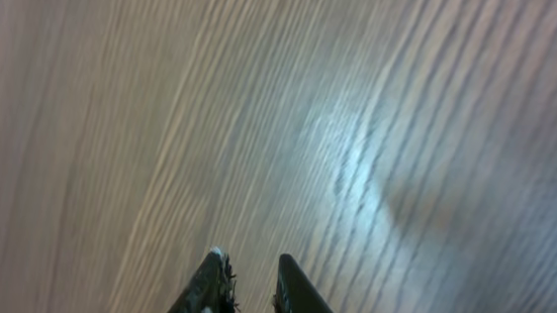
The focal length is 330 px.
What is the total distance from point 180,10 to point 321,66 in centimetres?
15.2

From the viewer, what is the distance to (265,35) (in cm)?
26.1

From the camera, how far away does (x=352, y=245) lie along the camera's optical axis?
23.4cm

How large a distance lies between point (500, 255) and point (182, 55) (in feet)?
0.927

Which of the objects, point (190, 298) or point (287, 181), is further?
point (287, 181)

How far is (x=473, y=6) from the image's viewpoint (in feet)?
0.667

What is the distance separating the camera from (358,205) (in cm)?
23.2

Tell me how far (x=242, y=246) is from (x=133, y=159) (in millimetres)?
145

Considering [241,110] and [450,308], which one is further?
[241,110]

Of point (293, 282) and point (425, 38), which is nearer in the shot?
point (293, 282)

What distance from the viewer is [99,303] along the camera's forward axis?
0.343 meters

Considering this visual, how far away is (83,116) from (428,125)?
34.6cm

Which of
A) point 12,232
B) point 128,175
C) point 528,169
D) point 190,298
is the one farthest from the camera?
point 12,232

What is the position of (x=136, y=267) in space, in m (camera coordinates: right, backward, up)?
(-0.141, -0.320, -0.110)

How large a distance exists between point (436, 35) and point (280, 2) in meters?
0.116

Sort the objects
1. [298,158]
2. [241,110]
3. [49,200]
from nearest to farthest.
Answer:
1. [298,158]
2. [241,110]
3. [49,200]

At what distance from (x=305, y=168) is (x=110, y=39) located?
0.256 m

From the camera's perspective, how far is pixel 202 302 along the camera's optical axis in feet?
0.213

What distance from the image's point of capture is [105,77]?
339 mm

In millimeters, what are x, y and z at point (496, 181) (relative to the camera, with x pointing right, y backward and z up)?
(128, -199, -14)

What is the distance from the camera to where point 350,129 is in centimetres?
23.4

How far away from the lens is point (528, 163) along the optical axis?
19.3 centimetres

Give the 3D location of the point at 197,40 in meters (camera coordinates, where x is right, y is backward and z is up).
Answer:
(-0.073, -0.289, 0.104)
